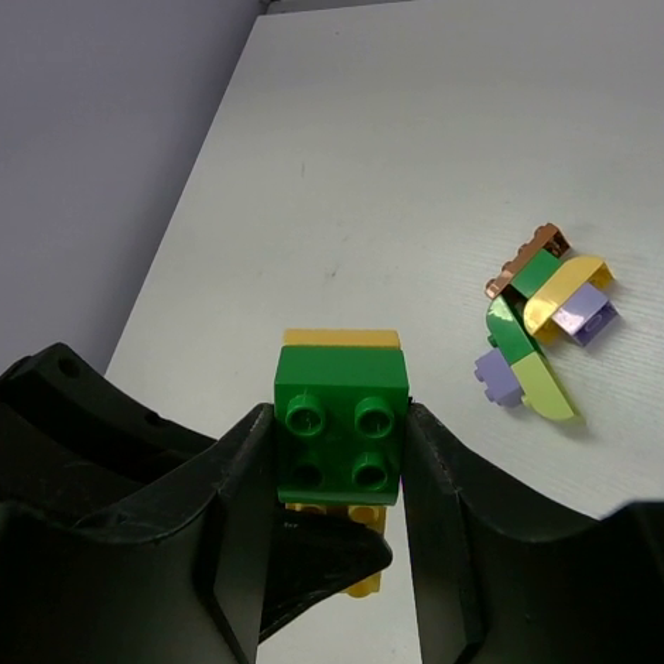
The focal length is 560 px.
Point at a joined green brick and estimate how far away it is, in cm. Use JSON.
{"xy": [341, 396], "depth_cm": 13.2}
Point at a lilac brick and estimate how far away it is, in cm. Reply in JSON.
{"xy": [492, 368], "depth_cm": 36.5}
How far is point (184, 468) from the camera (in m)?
0.098
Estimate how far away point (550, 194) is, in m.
0.406
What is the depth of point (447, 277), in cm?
43.9
